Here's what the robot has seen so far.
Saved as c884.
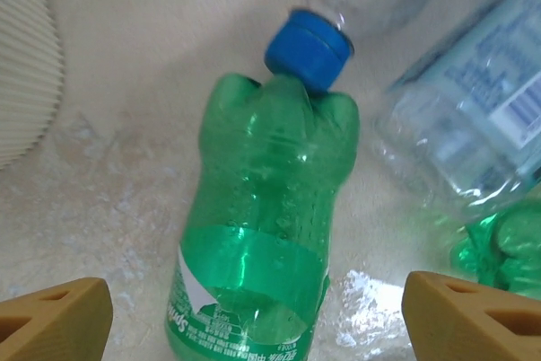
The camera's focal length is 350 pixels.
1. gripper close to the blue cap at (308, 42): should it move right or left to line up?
right
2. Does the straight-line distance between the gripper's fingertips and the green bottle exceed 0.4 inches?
yes
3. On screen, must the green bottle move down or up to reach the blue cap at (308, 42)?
up
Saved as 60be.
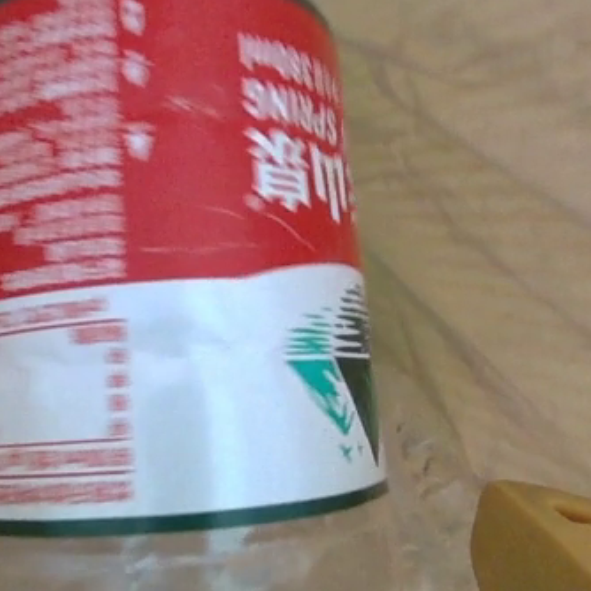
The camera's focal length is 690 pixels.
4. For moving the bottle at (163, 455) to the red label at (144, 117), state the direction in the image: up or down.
up
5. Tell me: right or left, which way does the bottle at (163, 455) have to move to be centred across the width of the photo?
right
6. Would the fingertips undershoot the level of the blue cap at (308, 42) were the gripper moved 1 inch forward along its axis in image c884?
yes
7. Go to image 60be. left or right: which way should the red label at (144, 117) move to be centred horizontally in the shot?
right
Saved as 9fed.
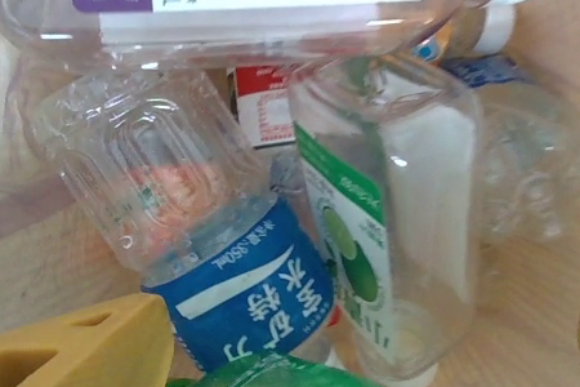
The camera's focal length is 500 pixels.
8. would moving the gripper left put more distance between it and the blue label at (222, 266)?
no
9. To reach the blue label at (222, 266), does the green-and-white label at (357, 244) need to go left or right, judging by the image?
left
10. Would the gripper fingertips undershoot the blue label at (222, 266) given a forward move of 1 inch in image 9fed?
yes
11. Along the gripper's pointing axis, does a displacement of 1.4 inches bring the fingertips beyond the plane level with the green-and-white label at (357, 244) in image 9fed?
no
